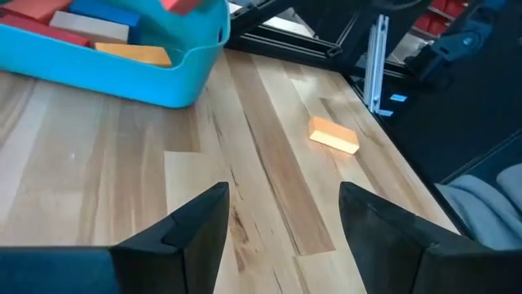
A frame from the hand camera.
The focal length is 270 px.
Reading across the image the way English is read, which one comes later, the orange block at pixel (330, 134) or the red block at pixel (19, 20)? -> the orange block
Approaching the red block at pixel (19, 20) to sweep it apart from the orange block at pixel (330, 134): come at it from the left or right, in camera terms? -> right
